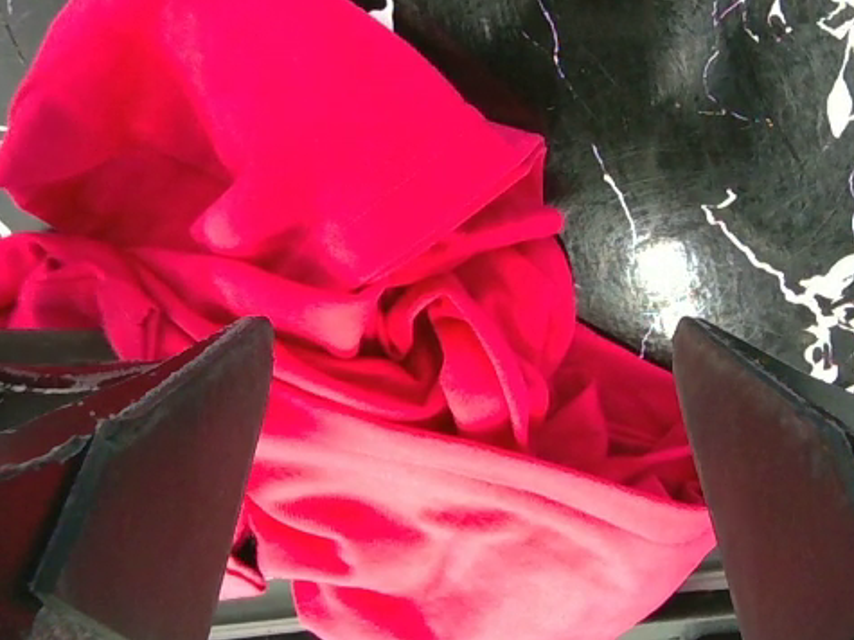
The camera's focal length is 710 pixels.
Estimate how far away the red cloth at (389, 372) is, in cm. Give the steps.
Actual size ≈ 24.7 cm
Opposite edges: (30, 71), (662, 601)
Size in the image = √((662 − 30)² + (601 − 71)²) = 825 px
Depth = focal length × actual size ÷ size in the image = 710 × 24.7 ÷ 825 = 21.3 cm
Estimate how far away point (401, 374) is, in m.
0.202
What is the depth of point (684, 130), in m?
0.210
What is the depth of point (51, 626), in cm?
7.4
